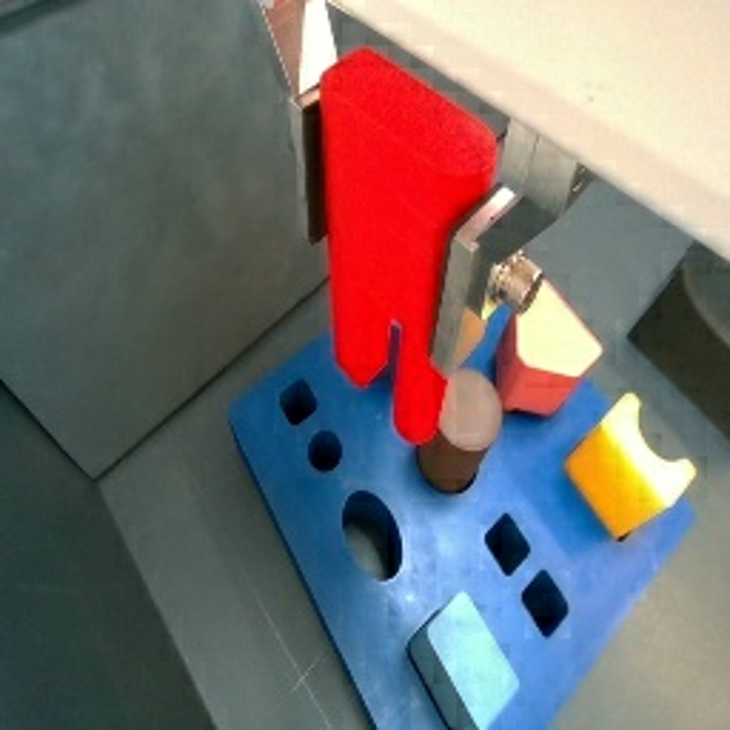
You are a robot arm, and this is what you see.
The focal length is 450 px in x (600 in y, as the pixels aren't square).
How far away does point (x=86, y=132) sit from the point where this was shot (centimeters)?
29.4cm
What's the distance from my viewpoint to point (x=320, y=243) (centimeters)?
39.8cm
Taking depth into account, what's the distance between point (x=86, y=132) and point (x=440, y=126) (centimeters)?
28.1cm
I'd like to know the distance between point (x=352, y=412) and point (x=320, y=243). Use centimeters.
14.2cm
